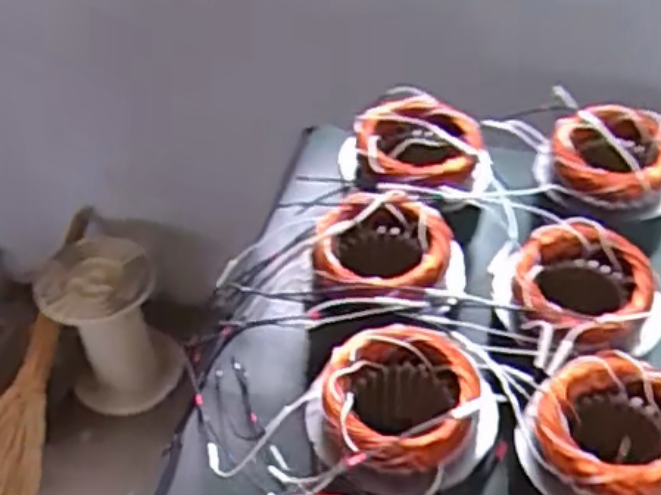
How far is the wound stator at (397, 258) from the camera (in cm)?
80.6
